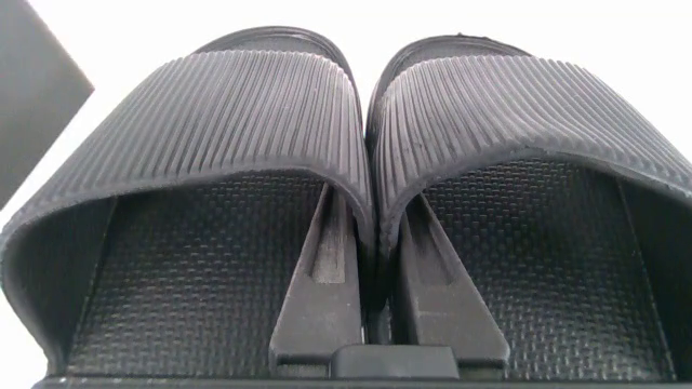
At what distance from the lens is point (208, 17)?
33.3 cm

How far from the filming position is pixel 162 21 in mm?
344

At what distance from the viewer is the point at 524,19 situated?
288 millimetres

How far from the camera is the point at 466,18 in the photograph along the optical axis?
0.964 feet
